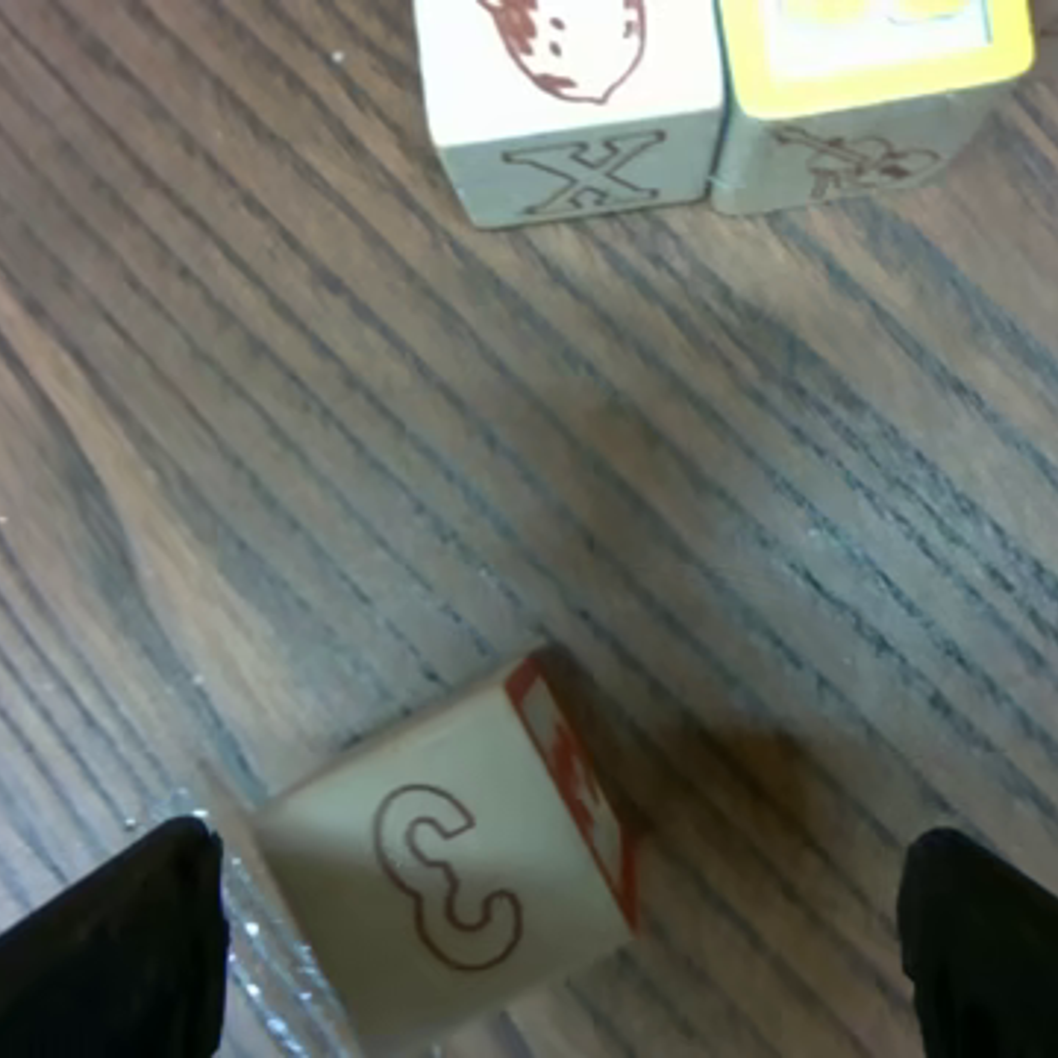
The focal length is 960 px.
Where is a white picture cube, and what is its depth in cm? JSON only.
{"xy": [571, 83], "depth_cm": 9.7}
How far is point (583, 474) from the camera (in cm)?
12.6
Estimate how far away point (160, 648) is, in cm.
12.8
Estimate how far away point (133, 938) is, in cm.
7.5
